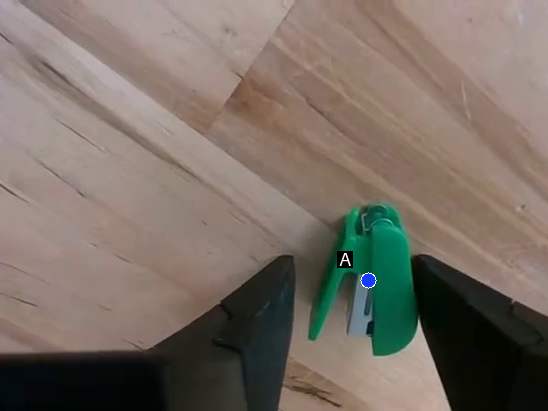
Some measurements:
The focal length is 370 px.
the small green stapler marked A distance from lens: 9 centimetres
